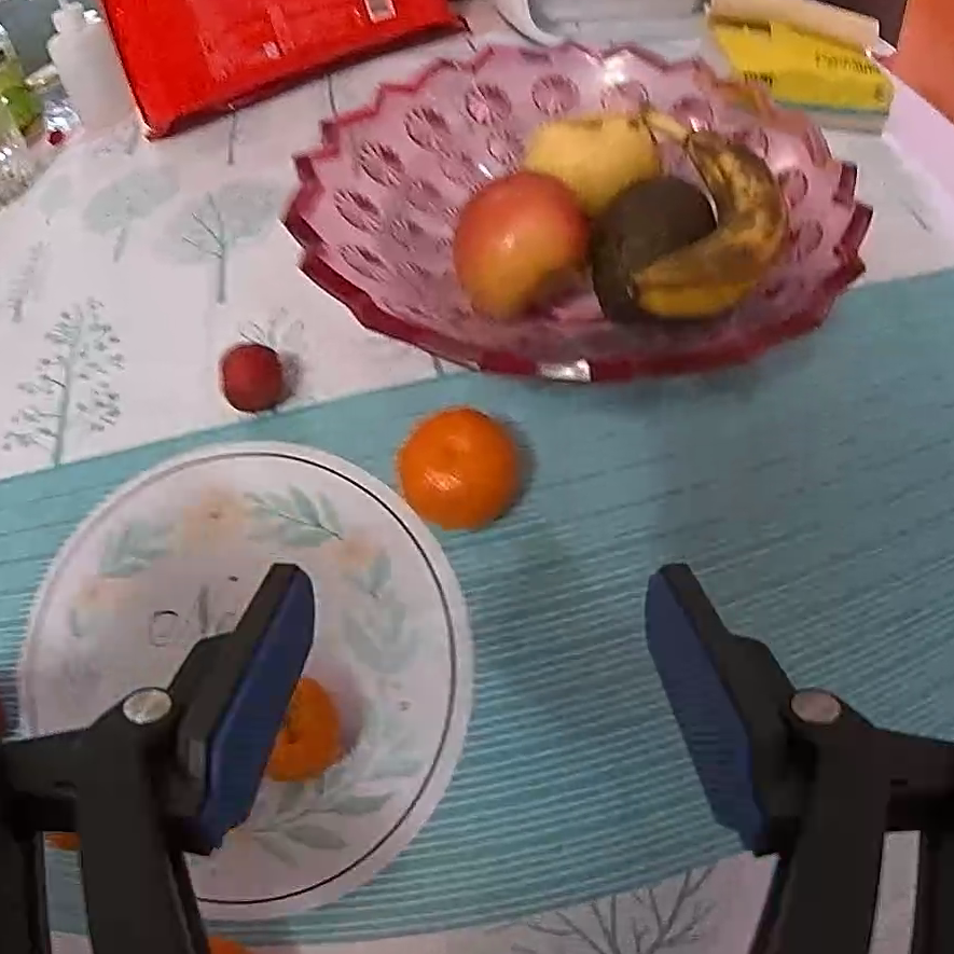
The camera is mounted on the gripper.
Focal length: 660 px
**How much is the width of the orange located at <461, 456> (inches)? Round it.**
Around 2 inches across.

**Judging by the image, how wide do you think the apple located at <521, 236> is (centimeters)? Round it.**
6 centimeters or so.

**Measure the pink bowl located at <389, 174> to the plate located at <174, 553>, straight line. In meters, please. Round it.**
Approximately 0.22 meters.

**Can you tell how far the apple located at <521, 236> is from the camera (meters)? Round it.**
0.27 meters from the camera.

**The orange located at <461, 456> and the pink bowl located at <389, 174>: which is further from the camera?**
My answer is the pink bowl.

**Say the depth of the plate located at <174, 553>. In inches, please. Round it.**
Depth: 10 inches.

